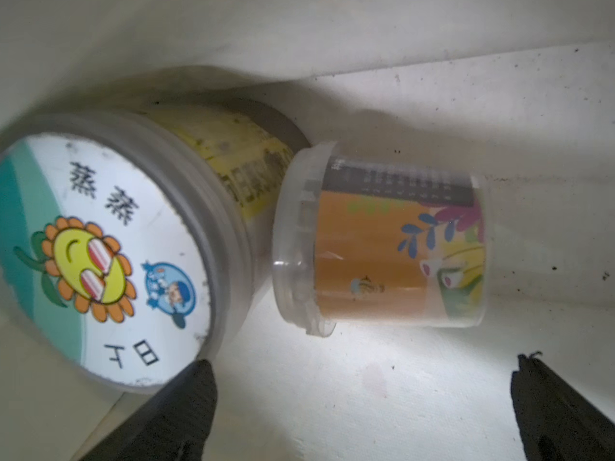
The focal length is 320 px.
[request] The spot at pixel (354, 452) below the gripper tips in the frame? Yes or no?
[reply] Yes.
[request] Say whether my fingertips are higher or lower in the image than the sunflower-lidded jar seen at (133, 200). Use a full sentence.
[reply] In the image, the fingertips appear lower than the sunflower-lidded jar seen at (133, 200).
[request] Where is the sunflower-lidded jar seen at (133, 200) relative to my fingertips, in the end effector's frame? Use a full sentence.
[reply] It's 2.5 inches to the left, 1.8 inches up and 0.7 inches forward.
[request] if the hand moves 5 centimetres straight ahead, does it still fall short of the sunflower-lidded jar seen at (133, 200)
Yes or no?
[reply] No
